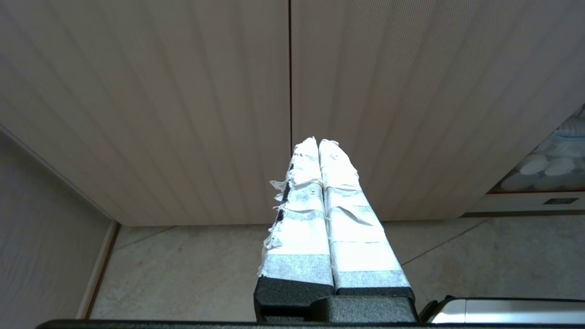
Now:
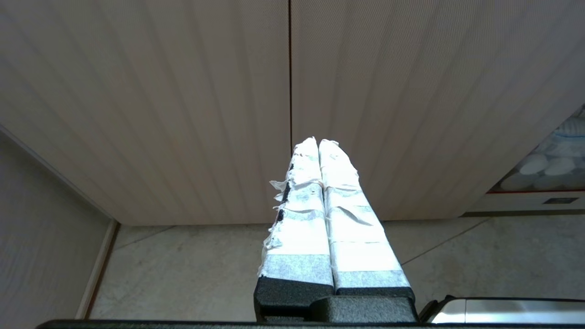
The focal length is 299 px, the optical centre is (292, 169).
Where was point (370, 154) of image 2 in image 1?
[370, 154]
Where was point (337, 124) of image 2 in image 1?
[337, 125]
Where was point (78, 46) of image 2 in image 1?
[79, 48]
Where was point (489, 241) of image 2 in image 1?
[489, 241]
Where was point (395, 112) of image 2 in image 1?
[395, 113]
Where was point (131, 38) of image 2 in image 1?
[131, 40]
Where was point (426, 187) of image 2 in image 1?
[426, 187]
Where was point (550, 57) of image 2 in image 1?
[550, 58]
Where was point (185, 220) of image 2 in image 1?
[185, 220]
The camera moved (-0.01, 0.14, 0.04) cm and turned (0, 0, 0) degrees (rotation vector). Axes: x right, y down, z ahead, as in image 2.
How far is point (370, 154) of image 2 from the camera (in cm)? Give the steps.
In image 1: (370, 154)
Lens distortion: small
Corrected for the turn = (370, 154) rotated by (0, 0, 0) degrees = (370, 154)
Parallax in x = 370 - 370 = 0 px, too small to triangulate
Depth by eye ≈ 51.2 cm
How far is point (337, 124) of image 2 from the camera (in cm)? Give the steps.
In image 1: (337, 125)
Lens distortion: small
Corrected for the turn = (337, 125) rotated by (0, 0, 0) degrees = (337, 125)
Parallax in y = 125 - 124 = 1 px, too small to triangulate
Depth by eye ≈ 44.3 cm
